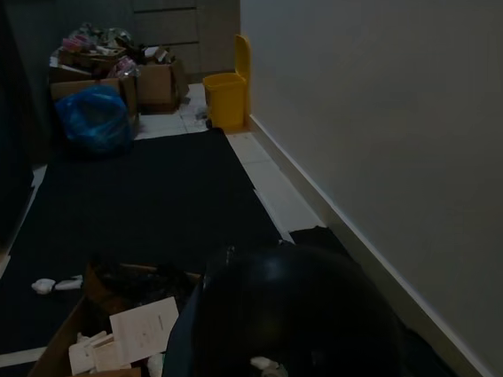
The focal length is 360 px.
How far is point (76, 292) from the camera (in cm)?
96.3
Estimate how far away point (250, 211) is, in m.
1.241
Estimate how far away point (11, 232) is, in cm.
117.8
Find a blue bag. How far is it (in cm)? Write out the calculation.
Location: (106, 125)
Opposite edges: (66, 134), (127, 111)
Size in the image = √((127 − 66)² + (134 − 111)²) = 65 px
Real size ≈ 28.8 cm
Depth = focal length × real size / size in the image = 360 × 28.8 / 65 = 159.5 cm
